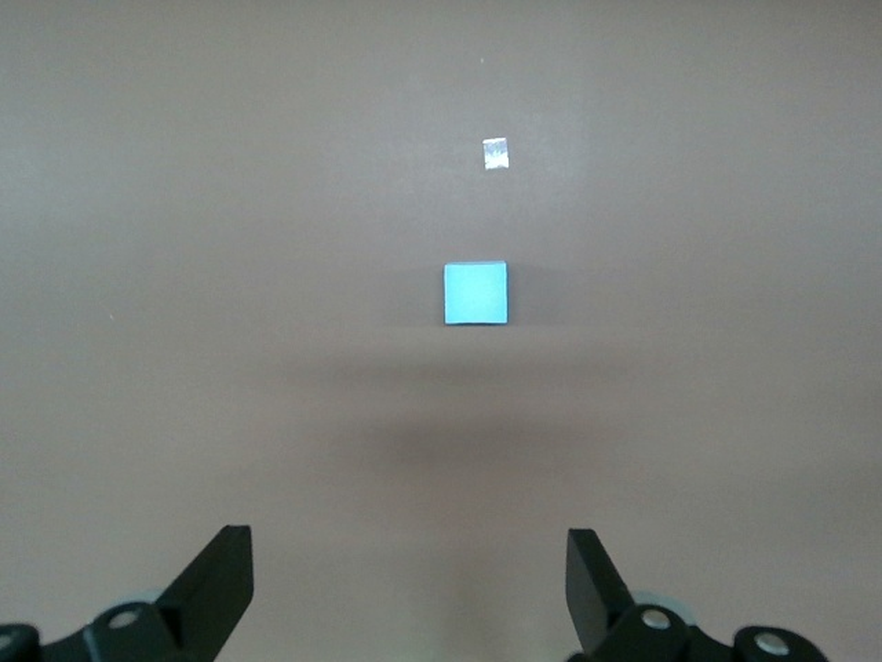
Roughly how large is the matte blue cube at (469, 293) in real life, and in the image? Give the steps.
Real span ≈ 6.1 cm
Edges: (445, 294), (506, 292)
Span in pixels = √((506 − 445)² + (294 − 292)²) = 61 px
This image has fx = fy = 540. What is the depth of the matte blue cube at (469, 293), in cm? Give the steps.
Depth = focal length × real span / span in pixels = 540 × 6.1 / 61 = 54.0 cm
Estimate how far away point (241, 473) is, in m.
0.642
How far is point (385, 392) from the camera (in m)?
0.613
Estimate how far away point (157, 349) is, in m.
0.620
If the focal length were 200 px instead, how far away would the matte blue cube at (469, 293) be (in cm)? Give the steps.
Depth = focal length × real span / span in pixels = 200 × 6.1 / 61 = 20.0 cm
